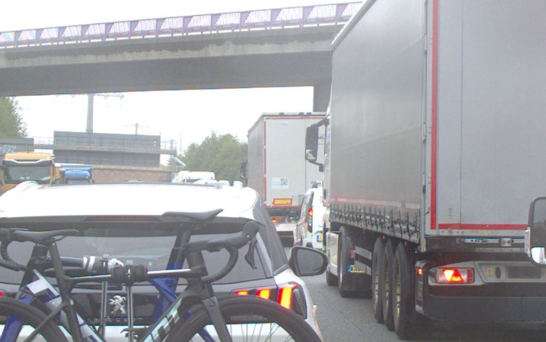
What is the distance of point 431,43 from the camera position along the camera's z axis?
16.8 m

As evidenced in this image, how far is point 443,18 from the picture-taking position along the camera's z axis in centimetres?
1662

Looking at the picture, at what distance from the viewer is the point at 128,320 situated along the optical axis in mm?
7383

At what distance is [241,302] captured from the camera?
7.32m

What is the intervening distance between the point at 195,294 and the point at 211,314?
107 mm

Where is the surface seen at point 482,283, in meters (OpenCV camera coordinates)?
(1.90, 1.01, 16.80)

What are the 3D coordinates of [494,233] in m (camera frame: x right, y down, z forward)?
(2.00, 0.56, 16.72)

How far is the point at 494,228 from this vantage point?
1666 centimetres

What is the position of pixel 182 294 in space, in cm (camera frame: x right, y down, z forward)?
(-34, 46, 701)

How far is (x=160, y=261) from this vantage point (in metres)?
7.08

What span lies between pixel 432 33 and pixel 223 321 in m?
10.1

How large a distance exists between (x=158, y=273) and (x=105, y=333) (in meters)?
0.30

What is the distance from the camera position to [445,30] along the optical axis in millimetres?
16482

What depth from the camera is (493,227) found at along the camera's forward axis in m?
16.7

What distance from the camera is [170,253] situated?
702 centimetres

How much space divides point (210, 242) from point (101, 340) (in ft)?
1.91
